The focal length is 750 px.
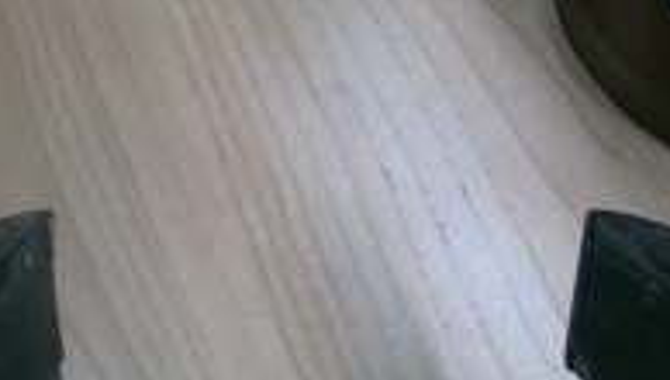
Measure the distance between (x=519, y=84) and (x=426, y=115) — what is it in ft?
0.076

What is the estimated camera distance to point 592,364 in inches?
3.75

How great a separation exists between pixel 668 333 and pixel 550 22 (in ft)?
0.402

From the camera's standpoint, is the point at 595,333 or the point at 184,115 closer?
the point at 595,333

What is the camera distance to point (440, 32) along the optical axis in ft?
0.616

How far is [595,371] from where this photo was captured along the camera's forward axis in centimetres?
9.5

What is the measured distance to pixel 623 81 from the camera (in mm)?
171

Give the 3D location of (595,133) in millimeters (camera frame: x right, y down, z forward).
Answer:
(57, -13, 175)

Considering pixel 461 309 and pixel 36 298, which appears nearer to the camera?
pixel 36 298

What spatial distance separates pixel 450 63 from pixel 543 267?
54mm

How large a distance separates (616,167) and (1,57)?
0.152 metres

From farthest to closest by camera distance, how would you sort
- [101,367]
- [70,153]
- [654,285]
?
[70,153] > [101,367] > [654,285]

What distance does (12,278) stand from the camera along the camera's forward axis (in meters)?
0.078

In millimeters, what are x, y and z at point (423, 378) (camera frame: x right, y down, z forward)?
(17, 38, 152)

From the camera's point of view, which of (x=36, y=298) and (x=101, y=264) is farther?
(x=101, y=264)

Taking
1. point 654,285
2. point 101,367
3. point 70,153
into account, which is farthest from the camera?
point 70,153

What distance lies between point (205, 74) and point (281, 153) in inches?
1.18

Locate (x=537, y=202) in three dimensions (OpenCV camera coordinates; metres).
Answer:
(0.043, 0.003, 0.168)

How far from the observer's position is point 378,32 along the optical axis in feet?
0.617

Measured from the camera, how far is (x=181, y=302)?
160mm

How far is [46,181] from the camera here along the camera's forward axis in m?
0.173

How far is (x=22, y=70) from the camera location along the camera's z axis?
18.7cm
